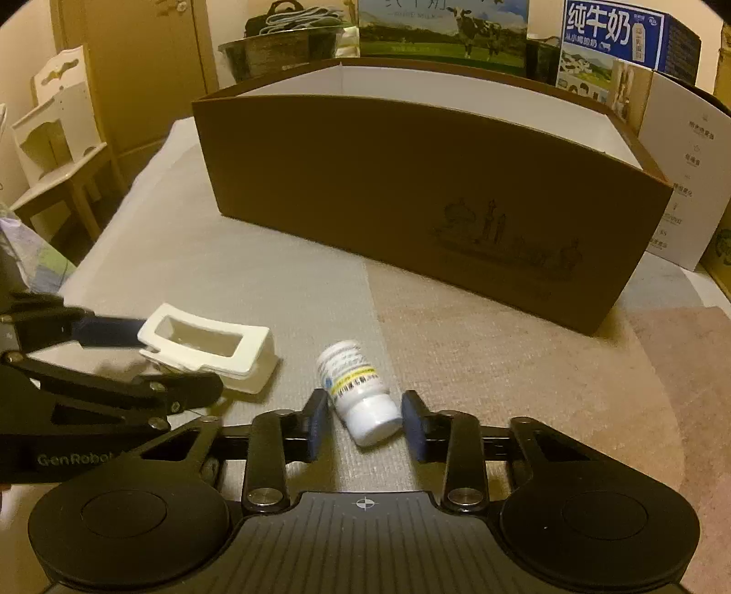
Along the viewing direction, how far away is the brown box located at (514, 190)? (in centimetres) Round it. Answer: approx. 16 centimetres
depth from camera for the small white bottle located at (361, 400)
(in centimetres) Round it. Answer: approx. 14 centimetres
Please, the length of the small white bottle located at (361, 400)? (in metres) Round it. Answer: approx. 0.05 metres
